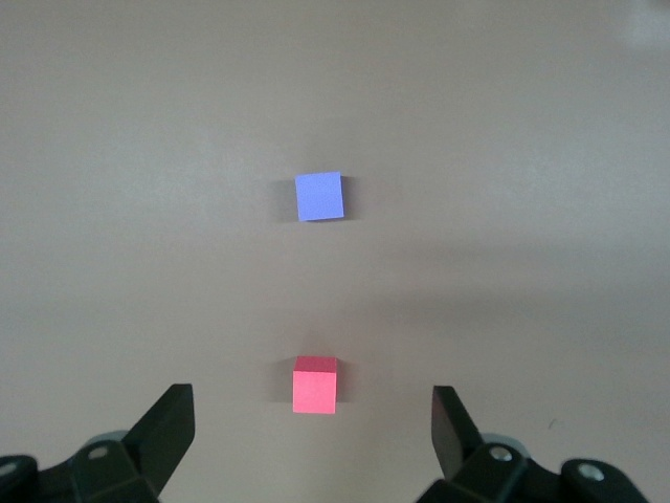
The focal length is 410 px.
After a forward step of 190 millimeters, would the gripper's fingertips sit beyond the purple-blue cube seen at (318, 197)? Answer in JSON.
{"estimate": false}
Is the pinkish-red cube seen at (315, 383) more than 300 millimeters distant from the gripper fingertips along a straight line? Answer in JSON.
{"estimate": true}
